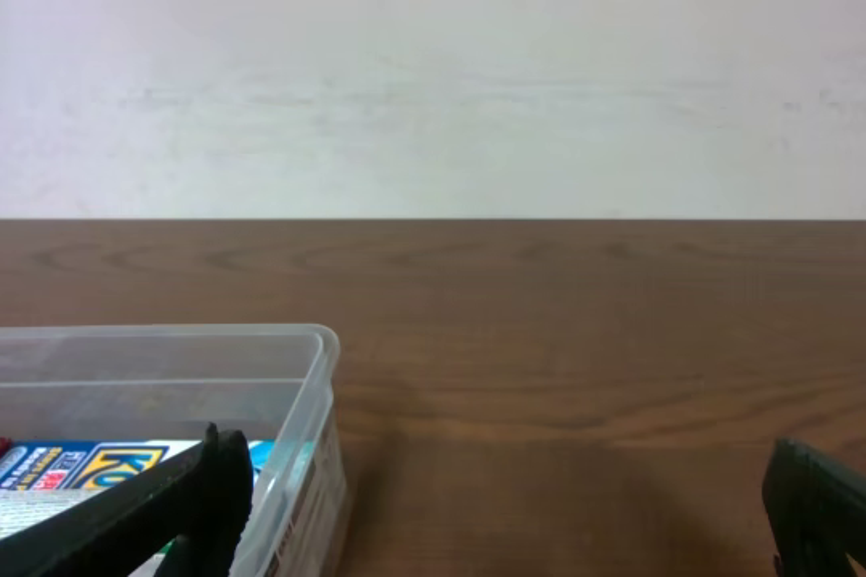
> What's the along-axis gap between the gripper tips and the container at (100,383)? In centimetres, please.
About 15.5 centimetres.
> Find the left/right offset of the container at (100,383) relative to the tips of the gripper. In centimetres, please.
Left: 21.8 centimetres.
